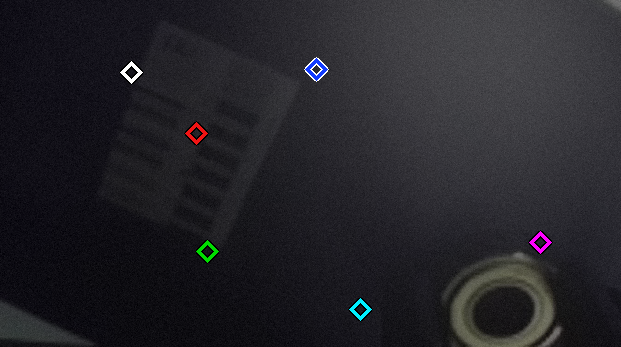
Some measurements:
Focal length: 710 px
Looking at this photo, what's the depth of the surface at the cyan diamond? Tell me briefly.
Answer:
About 18.6 cm.
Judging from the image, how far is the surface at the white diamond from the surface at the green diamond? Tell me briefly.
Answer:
5.0 cm
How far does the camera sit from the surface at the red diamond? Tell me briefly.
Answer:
Around 16.9 cm.
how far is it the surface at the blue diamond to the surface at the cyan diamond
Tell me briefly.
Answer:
About 6.6 cm.
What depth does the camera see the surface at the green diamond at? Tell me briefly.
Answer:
18.2 cm or so.
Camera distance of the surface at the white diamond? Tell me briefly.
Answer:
Around 16.4 cm.
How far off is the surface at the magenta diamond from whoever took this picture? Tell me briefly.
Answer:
Somewhere near 17.4 cm.
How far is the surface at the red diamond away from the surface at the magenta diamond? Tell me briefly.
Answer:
I get 9.0 cm.
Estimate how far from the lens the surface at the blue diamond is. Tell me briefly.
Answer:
Around 16.1 cm.
